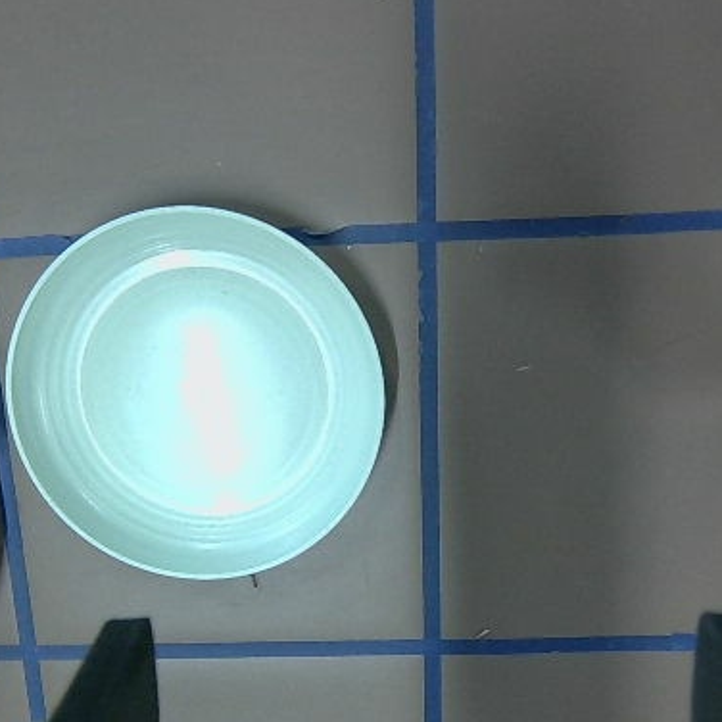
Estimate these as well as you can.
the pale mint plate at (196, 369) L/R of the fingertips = left
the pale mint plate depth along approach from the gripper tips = 32 cm
